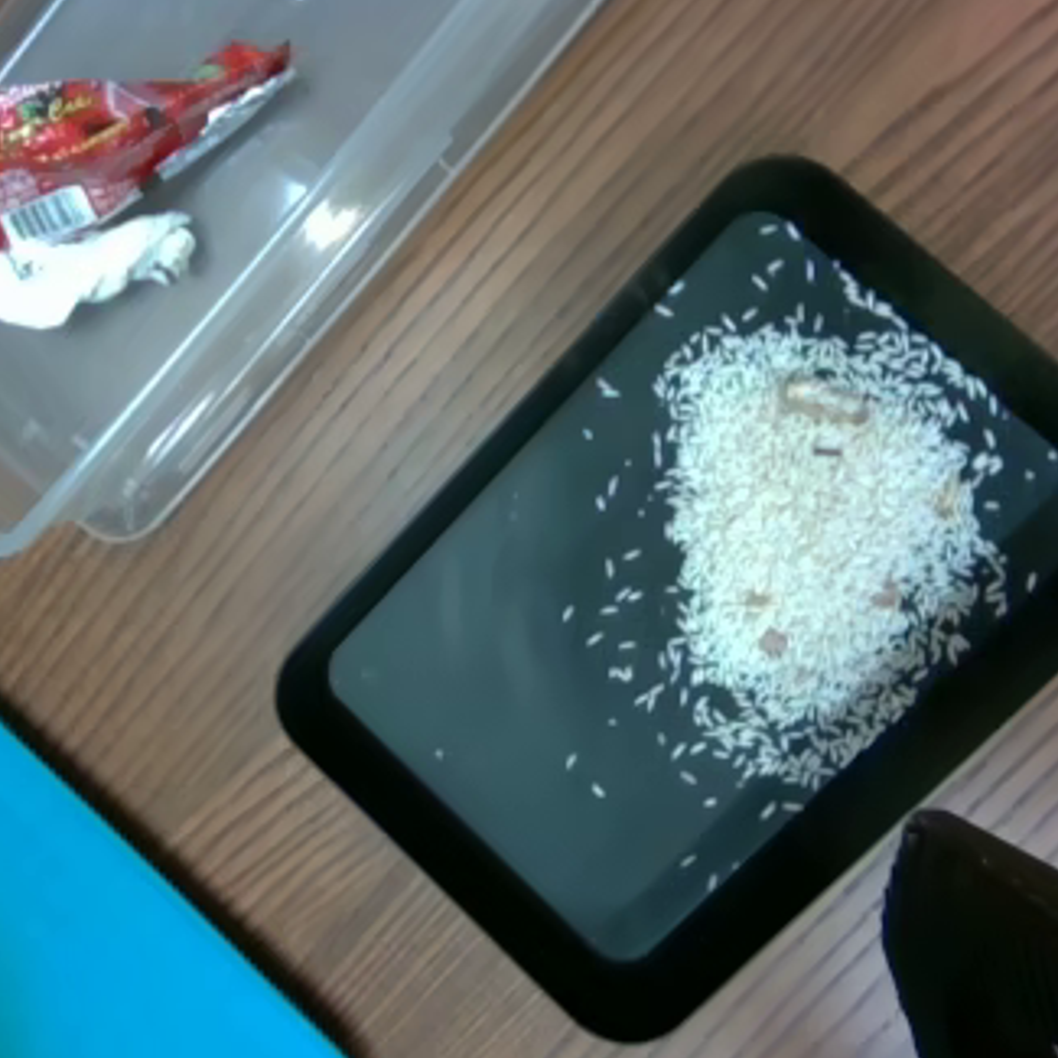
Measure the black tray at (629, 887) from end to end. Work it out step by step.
True size ≈ 29.2 cm
Edges: (444, 884), (1002, 318)
Size in the image = √((1002 − 444)² + (884 − 318)²) = 795 px
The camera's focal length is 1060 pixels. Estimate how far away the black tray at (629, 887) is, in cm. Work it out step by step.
Distance from the camera = focal length × true size ÷ size in the image = 1060 × 29.2 ÷ 795 = 38.9 cm
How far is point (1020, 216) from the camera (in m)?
0.372
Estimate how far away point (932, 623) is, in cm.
38.0
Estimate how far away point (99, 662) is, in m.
0.447
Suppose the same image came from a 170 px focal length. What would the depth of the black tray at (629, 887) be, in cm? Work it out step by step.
Distance from the camera = focal length × true size ÷ size in the image = 170 × 29.2 ÷ 795 = 6.2 cm
